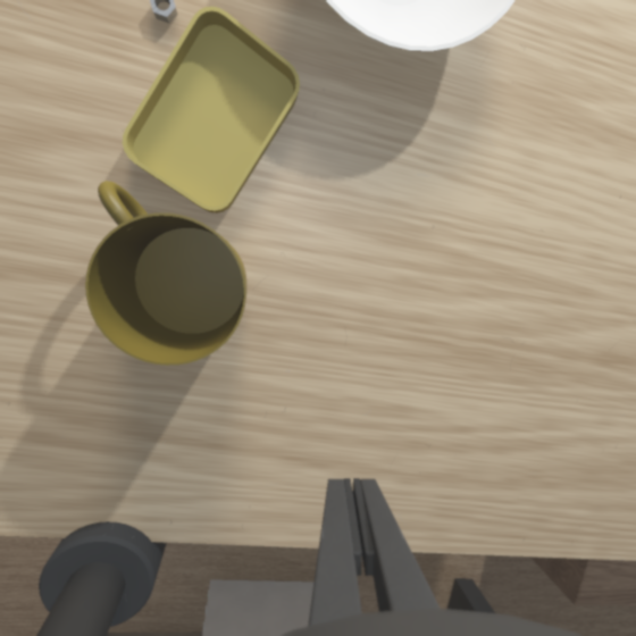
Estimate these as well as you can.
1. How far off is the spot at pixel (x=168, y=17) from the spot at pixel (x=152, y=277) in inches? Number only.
7.4
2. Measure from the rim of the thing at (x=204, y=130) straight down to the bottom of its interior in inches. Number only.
0.6
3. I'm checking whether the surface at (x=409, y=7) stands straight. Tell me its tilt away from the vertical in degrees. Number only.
85
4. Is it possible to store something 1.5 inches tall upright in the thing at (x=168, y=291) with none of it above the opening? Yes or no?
yes
